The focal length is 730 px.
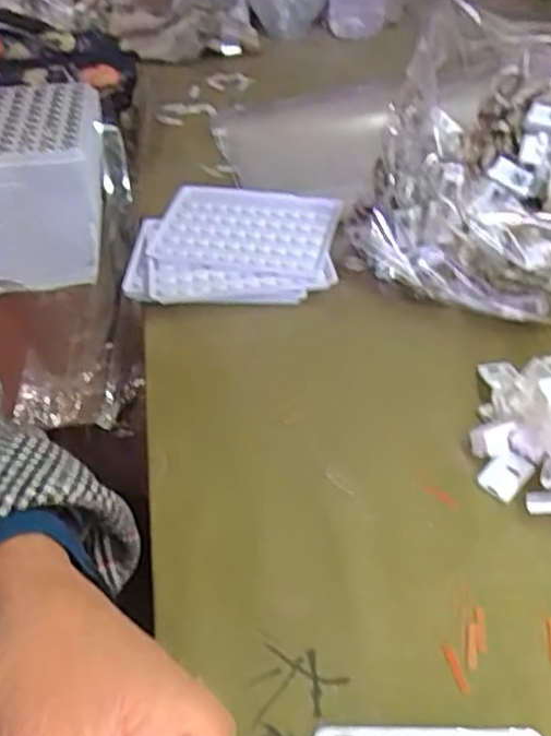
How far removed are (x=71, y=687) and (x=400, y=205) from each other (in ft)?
1.218

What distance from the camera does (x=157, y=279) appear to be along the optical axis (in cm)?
52.2

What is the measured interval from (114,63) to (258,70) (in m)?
0.185

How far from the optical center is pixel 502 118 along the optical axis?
19.85 inches

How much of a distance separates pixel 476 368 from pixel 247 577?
0.202 meters

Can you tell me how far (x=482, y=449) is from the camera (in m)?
0.408

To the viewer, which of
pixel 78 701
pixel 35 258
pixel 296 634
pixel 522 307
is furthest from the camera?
pixel 35 258

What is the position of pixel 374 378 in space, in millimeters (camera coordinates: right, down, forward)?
(62, 7, 463)

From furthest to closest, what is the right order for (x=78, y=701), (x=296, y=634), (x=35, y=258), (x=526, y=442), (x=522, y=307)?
(x=35, y=258) → (x=522, y=307) → (x=526, y=442) → (x=296, y=634) → (x=78, y=701)

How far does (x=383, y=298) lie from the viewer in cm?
51.6

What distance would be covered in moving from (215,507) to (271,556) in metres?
0.043

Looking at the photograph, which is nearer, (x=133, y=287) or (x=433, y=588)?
(x=433, y=588)

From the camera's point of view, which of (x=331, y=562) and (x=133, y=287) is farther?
(x=133, y=287)

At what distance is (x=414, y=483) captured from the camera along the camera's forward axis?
40.3cm

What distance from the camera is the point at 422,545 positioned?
1.217 ft

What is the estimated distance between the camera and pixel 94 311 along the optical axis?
23.00 inches

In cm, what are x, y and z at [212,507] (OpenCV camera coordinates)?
(-3.4, 7.6, 39.1)

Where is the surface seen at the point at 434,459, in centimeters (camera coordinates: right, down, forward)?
(9.1, 5.2, 41.6)

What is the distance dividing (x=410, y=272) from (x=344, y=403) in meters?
0.111

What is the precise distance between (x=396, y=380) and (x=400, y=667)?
19.0 cm

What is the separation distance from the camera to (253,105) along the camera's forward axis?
75.5 centimetres

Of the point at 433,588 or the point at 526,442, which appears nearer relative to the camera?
the point at 433,588

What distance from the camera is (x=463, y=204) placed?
0.448 metres
